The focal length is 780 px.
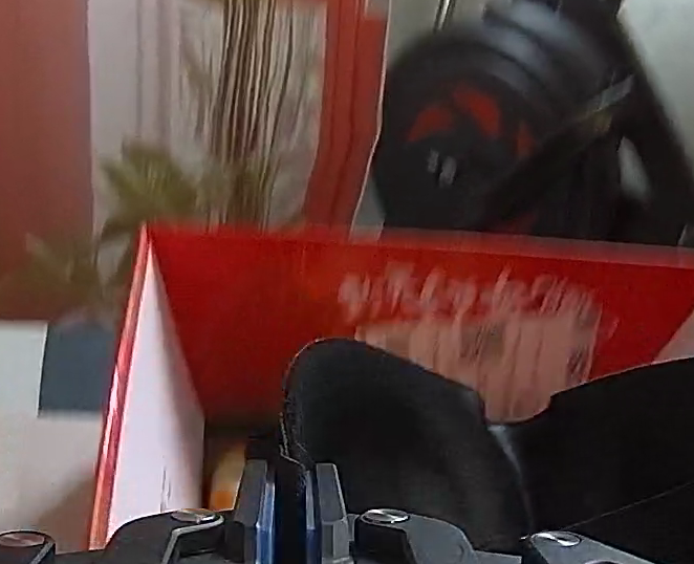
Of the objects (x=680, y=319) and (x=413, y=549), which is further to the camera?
(x=680, y=319)

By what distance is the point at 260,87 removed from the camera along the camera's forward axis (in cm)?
82.3

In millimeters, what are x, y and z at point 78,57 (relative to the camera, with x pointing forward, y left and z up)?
(667, 243, 207)

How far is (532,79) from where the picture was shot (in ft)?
3.481

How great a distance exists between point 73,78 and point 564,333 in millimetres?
505

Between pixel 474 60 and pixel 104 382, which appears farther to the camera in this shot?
pixel 474 60

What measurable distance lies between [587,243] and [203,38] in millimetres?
621

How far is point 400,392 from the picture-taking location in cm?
18.4

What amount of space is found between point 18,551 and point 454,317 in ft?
1.029

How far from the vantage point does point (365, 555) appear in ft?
0.346

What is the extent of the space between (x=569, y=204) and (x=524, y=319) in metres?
0.742

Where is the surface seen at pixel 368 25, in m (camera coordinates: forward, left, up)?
(0.884, -0.028, 0.299)

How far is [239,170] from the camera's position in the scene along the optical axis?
86.4 cm

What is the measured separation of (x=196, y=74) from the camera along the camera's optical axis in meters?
0.764

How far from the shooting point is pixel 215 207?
867mm

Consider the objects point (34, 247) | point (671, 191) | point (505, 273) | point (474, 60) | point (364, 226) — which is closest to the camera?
point (505, 273)

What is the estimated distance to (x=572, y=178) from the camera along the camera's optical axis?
1.067m

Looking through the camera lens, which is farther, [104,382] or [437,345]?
[104,382]

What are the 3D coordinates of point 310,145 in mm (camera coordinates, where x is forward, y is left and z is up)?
(918, 42, 162)

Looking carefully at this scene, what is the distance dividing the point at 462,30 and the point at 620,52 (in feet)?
0.842

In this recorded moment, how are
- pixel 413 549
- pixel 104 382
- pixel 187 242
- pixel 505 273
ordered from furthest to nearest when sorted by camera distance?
pixel 104 382 → pixel 505 273 → pixel 187 242 → pixel 413 549

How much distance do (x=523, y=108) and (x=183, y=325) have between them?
32.87 inches

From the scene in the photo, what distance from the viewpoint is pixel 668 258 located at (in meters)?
0.389
